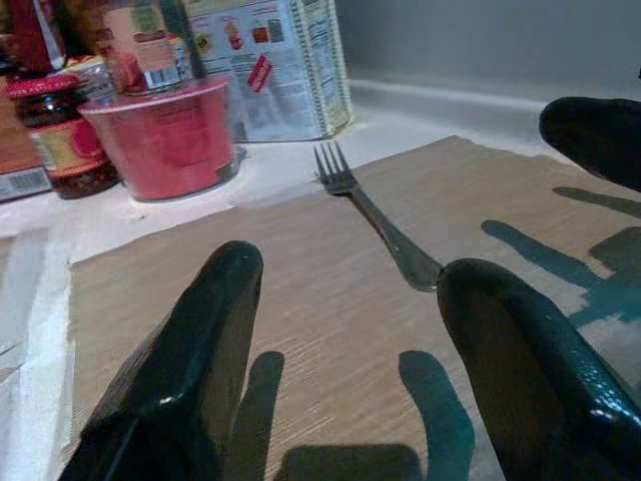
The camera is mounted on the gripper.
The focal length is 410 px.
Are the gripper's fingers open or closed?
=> Open
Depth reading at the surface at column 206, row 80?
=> Approximately 368 mm.
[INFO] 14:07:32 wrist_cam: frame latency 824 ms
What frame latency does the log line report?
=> 824 ms
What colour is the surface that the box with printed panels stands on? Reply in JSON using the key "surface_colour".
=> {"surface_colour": "white"}
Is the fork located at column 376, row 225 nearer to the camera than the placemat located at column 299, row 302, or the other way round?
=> The placemat.
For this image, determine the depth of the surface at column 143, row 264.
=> Approximately 255 mm.
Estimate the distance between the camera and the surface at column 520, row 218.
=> Approximately 239 mm.
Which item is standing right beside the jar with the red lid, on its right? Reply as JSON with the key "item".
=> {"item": "pink tub"}
